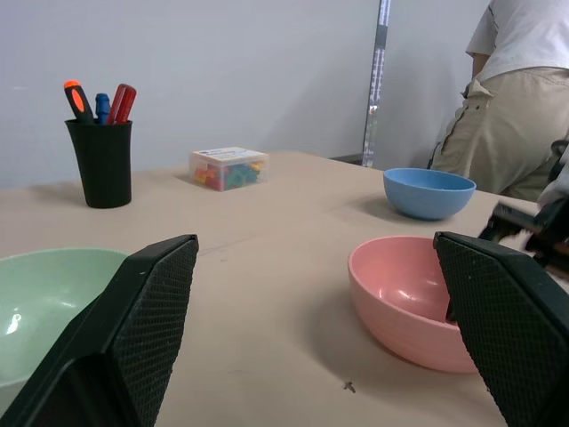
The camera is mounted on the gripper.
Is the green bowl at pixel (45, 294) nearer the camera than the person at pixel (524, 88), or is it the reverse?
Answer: the green bowl
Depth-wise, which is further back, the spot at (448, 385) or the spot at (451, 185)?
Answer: the spot at (451, 185)
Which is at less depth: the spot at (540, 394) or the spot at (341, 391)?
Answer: the spot at (540, 394)
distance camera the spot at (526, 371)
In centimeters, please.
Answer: about 6.4 centimeters
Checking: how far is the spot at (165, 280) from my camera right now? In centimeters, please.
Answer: about 7.7 centimeters
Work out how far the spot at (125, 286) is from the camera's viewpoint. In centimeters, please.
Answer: about 6.8 centimeters
